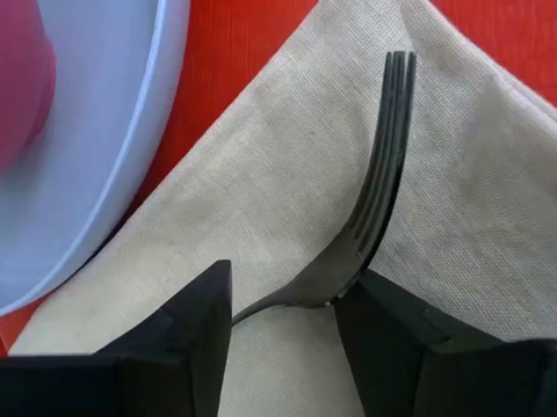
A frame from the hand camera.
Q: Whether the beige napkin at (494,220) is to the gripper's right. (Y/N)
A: Y
